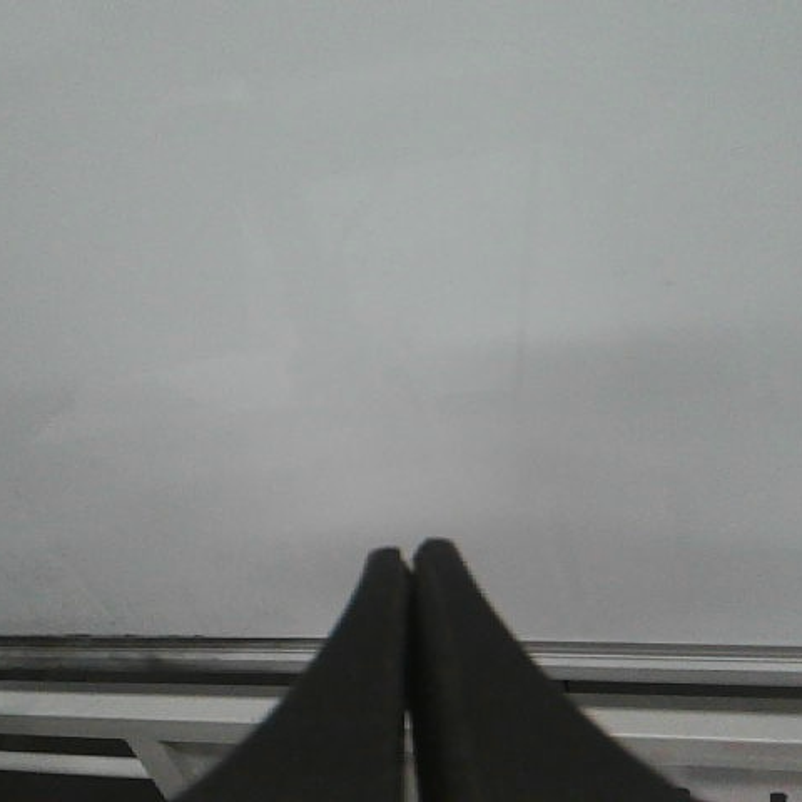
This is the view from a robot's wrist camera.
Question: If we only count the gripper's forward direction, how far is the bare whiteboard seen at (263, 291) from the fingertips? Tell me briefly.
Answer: It's 146 millimetres.

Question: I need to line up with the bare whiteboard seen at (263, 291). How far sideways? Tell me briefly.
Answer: Looks like 45 millimetres to the left.

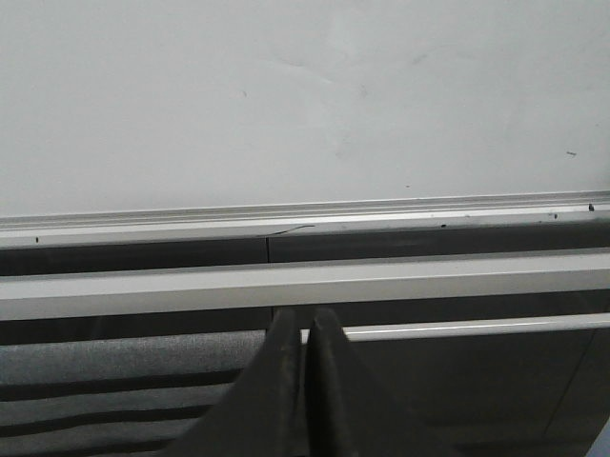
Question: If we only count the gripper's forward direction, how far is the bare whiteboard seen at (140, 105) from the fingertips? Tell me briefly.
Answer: It's 124 millimetres.

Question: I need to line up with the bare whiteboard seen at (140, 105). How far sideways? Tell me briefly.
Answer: Looks like 74 millimetres to the left.

